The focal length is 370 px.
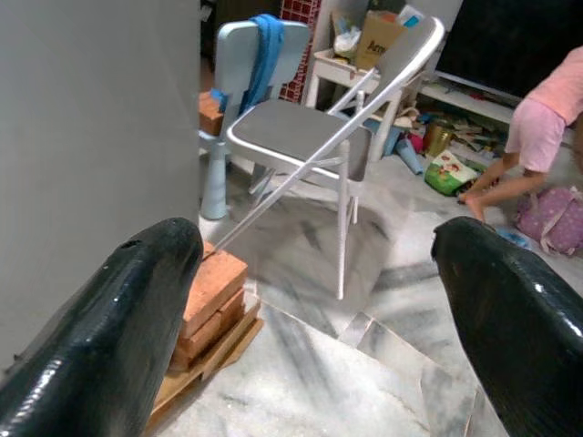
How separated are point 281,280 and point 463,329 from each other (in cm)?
106.6

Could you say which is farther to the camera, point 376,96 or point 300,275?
point 300,275

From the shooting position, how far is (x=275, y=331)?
3.273ft

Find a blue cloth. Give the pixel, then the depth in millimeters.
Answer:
(260, 55), 1063 millimeters

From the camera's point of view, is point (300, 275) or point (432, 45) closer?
point (432, 45)

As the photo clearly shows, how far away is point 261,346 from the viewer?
95.8cm

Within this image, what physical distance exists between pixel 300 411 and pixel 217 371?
21.4 centimetres

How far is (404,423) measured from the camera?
2.831 ft

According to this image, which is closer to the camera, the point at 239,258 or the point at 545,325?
the point at 545,325

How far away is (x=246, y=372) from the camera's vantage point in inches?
35.33

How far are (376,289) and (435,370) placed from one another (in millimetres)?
288

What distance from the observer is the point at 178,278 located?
88 mm

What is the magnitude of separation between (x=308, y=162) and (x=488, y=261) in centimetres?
81.6

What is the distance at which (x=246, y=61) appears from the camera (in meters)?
1.049

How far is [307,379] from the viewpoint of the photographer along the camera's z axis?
35.74 inches

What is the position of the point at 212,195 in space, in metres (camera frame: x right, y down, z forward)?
(-0.267, -0.069, 1.260)

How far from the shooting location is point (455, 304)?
0.093m

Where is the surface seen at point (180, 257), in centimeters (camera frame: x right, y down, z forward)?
(-2.6, 1.0, 8.9)
